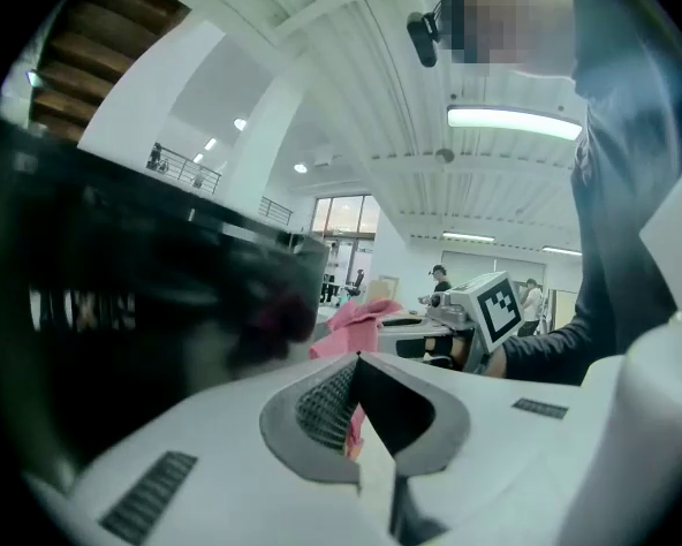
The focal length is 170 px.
Operator: Compute the norm of the vector from the surface at (459, 215) to the surface at (441, 116). Round it.
Robot: approx 2.6 m
Operator: The surface at (459, 215) or the surface at (441, 116), which one's closer?
Robot: The surface at (441, 116) is nearer the lens.
Operator: quick q: the surface at (441, 161) under 3 m from the cam?
Robot: yes
